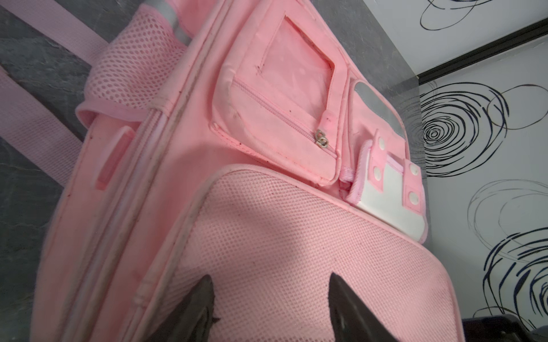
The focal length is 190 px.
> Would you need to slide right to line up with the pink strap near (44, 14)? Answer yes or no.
no
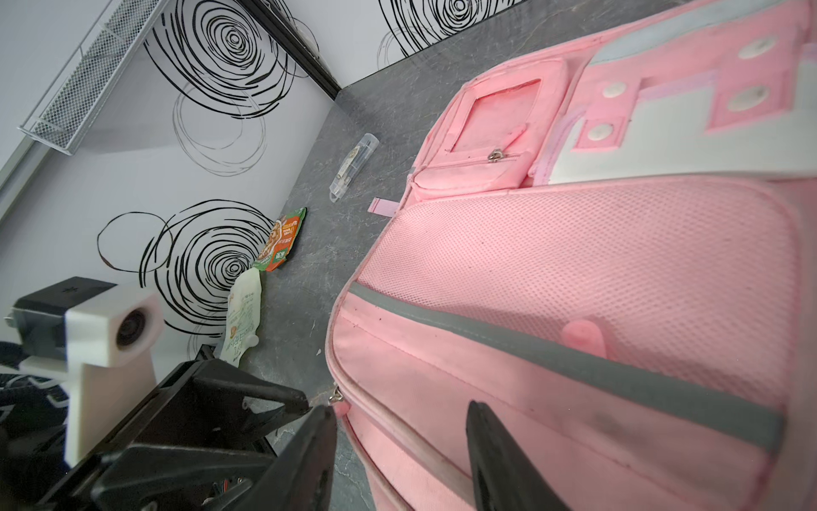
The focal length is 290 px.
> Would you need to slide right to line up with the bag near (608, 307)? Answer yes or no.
yes
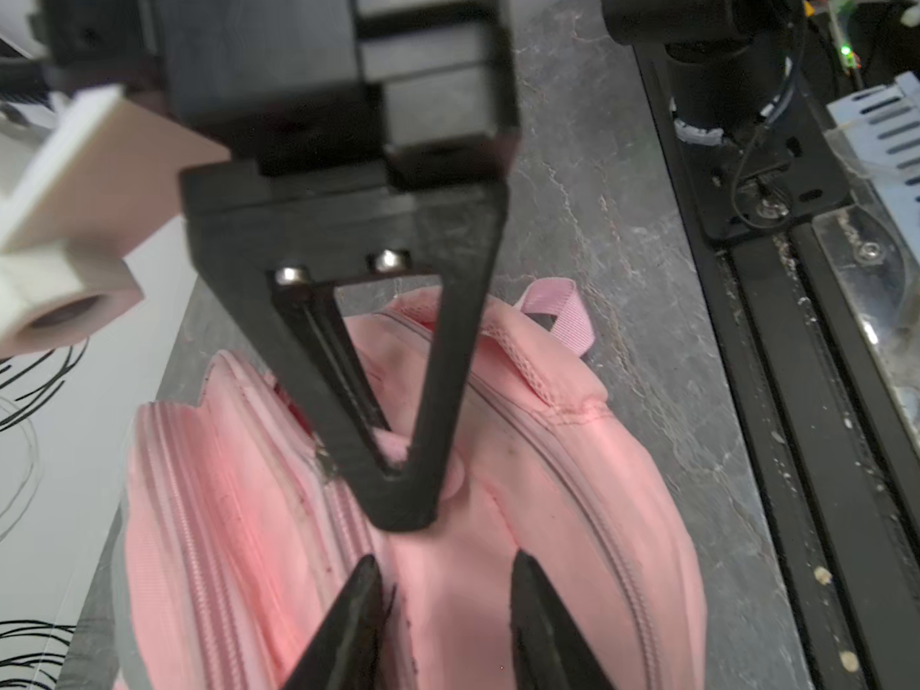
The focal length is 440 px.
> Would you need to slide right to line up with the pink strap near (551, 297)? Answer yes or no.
yes
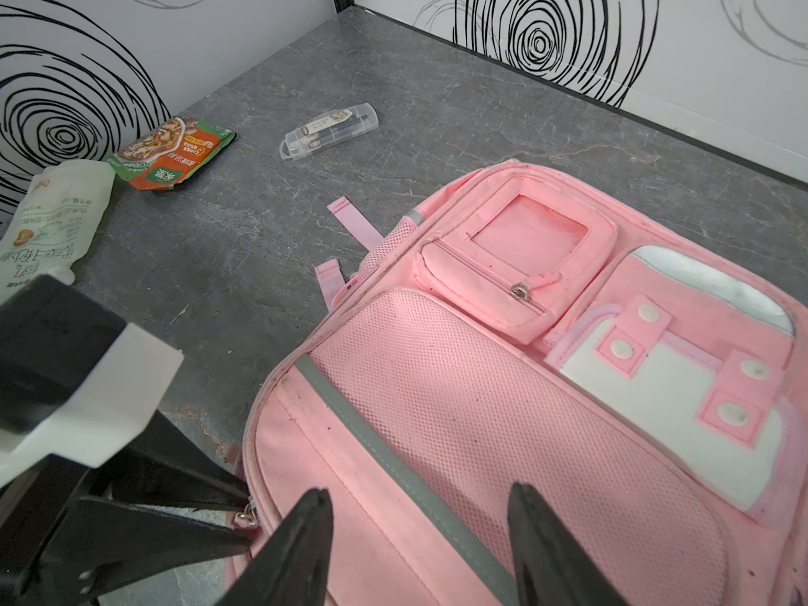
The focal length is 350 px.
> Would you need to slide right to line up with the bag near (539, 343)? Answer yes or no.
yes
